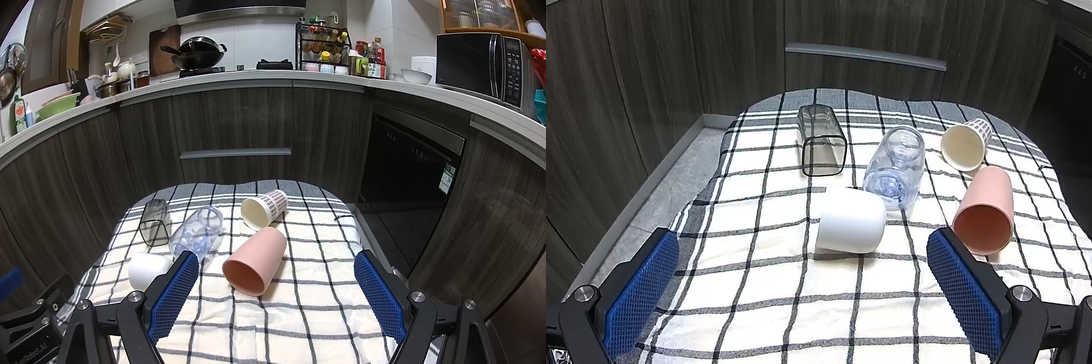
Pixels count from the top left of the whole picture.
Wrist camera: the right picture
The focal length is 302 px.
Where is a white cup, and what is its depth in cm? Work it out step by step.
Location: (849, 222)
Edges: (847, 252), (856, 189)
Span in pixels = sqrt((856 - 847)^2 + (252 - 189)^2) = 64 px
Actual span: about 6.4 cm
Depth = focal length * actual span / span in pixels = 302 * 6.4 / 64 = 30.2 cm
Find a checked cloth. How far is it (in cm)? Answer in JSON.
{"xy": [797, 307], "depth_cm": 25.8}
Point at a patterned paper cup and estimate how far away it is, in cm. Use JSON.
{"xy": [966, 143], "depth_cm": 41.1}
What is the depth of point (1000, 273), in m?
0.272
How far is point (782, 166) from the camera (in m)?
0.433
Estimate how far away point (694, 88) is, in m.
1.216
